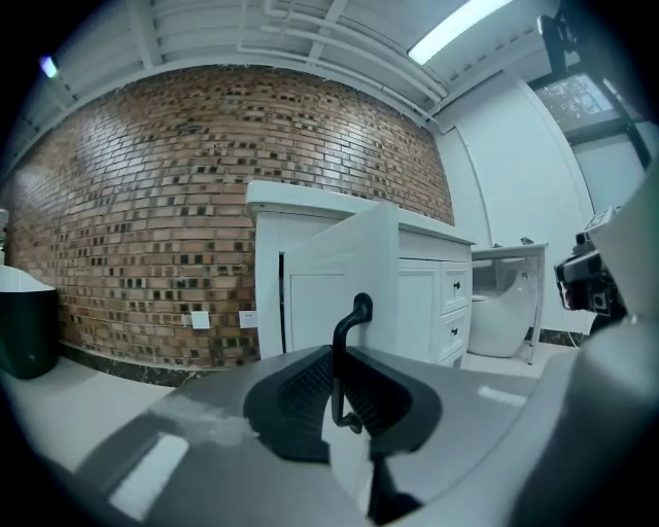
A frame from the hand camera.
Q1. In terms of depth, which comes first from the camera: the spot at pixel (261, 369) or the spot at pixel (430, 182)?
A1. the spot at pixel (261, 369)

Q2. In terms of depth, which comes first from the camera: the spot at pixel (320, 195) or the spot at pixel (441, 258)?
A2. the spot at pixel (320, 195)

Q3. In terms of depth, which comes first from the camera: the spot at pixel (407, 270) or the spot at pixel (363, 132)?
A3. the spot at pixel (407, 270)

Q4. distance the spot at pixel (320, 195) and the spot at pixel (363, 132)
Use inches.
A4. 45.8 inches

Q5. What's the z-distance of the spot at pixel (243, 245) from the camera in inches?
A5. 28.2 inches

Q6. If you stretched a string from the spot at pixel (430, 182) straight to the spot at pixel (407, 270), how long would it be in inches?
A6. 55.3 inches

